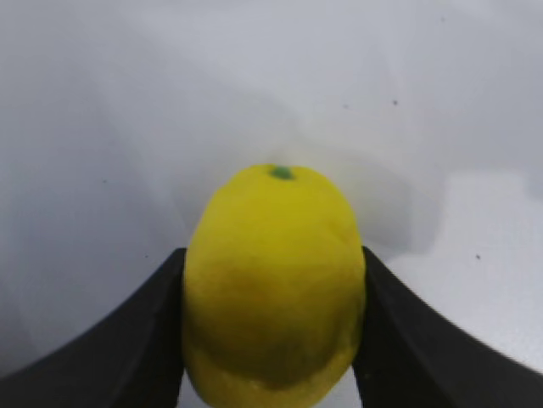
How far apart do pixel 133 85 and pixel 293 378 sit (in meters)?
0.105

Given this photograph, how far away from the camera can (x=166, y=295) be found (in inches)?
3.56

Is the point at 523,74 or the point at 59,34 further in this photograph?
the point at 59,34

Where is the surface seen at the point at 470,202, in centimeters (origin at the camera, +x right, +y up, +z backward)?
(5.5, -0.4, -11.8)

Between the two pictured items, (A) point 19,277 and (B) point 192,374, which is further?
(A) point 19,277

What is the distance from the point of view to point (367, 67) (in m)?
0.117

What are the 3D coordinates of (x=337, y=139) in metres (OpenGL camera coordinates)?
(0.019, 0.015, -0.126)

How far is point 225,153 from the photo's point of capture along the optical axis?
0.138 meters

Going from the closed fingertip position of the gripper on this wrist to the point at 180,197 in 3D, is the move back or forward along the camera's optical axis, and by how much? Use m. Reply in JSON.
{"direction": "forward", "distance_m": 0.026}

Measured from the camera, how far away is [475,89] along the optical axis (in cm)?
10.9

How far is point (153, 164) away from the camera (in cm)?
14.8

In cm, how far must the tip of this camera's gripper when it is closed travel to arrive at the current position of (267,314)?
3.2

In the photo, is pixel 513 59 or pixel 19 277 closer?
pixel 513 59

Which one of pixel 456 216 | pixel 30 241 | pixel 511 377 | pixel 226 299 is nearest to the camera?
pixel 511 377

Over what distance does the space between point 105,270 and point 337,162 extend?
0.103 meters

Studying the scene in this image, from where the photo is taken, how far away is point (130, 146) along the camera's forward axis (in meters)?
0.149

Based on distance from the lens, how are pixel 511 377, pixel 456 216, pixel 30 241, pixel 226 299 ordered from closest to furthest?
1. pixel 511 377
2. pixel 226 299
3. pixel 456 216
4. pixel 30 241

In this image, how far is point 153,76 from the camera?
0.139m

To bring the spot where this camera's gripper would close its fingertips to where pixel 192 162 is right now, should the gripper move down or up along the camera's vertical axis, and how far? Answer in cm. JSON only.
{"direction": "up", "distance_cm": 3.4}

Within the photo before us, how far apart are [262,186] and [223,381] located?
0.148 feet

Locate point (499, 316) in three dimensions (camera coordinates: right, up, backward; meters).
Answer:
(0.066, -0.037, -0.123)

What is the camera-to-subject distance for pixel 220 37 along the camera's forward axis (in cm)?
12.9

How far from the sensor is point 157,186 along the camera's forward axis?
149 mm

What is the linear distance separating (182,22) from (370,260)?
92 millimetres

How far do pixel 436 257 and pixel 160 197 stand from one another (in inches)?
3.71

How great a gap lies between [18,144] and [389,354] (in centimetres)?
15.8

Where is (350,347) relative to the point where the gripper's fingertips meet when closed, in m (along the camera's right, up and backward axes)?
(0.019, -0.012, 0.023)
